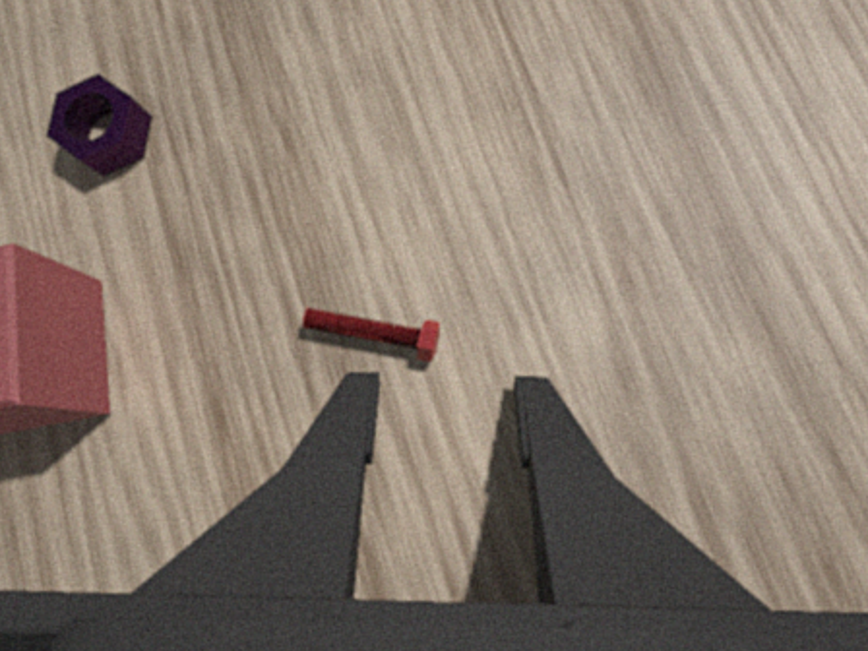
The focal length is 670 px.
Operator: how far forward along the tool axis is the nut near [86, 113] relative to the finger tips
[inches] No need to be exact. Reply in plain English.
Robot: The forward distance from the fingertips along the gripper's axis to the nut near [86, 113] is 2 in.
Operator: From fingertips to the block near [14, 343], what's the distance, in inches? No need to be exact. Reply in plain English.
Robot: From the fingertips, the distance to the block near [14, 343] comes to 3 in.
Operator: Distance from the end of the fingers to the spot at [586, 165], please. [inches] No need to be exact. Reply in plain English.
Robot: The distance separating the spot at [586, 165] from the fingertips is 2 in.
Operator: distance left right from fingers to the nut near [86, 113], in inches? No need to be exact. Reply in plain English.
Robot: For the fingers to line up with the nut near [86, 113], the hand should shift 3 in left.
Operator: need to line the fingers up with the bolt near [376, 330], which way, left or right? Reply in plain English.
Robot: In the photo, the bolt near [376, 330] is found to the left of the gripper.
Operator: Robot self-check: advance 3.1 in in gripper direction; still short of the spot at [446, 105]? Yes or no?
Robot: No
